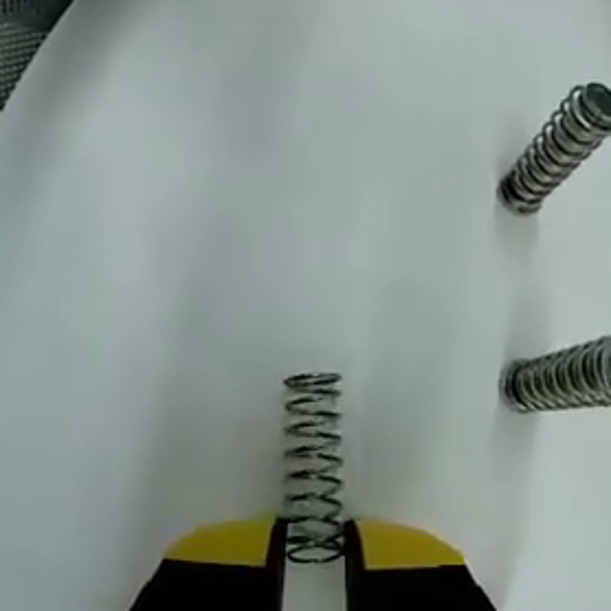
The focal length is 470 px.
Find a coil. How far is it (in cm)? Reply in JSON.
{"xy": [315, 513], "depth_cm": 12.4}
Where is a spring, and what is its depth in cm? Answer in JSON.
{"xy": [587, 113], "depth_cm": 9.4}
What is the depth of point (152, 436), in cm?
12.9
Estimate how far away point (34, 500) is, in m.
0.123
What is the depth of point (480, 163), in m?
0.152
